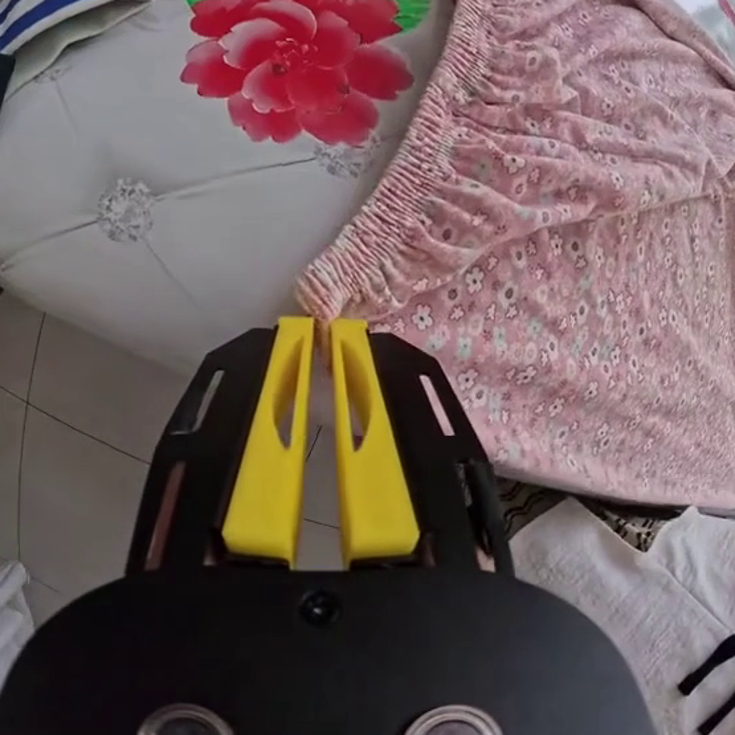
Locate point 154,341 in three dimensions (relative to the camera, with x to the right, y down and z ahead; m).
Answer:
(-0.128, -0.014, 0.200)

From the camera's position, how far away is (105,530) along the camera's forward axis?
1073mm

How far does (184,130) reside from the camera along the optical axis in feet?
0.533

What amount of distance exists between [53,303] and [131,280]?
0.070 metres

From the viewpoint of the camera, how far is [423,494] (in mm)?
74

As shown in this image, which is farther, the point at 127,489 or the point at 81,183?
the point at 127,489

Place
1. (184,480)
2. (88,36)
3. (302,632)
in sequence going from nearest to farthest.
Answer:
(302,632), (184,480), (88,36)

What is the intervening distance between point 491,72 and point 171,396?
3.706 ft

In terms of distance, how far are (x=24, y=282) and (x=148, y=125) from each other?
5.22 inches

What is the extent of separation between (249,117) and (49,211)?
134mm

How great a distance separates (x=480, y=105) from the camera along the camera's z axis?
0.179 meters

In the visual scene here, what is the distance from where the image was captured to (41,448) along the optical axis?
960 millimetres

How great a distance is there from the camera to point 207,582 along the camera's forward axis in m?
0.051

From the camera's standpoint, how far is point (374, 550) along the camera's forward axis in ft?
0.216

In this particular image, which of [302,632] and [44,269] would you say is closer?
[302,632]

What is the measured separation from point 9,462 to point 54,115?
1.462 meters

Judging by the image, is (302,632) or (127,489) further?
(127,489)

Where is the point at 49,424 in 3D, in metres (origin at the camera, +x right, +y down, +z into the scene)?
(-1.048, 0.227, 0.951)

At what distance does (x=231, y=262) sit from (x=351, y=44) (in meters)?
0.157

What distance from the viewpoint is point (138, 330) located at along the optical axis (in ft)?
0.640

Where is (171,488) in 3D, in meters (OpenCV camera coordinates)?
(-0.039, 0.026, 0.068)

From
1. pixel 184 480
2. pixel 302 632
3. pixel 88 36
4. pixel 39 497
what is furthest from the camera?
pixel 39 497

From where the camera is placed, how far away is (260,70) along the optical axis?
6.51 inches
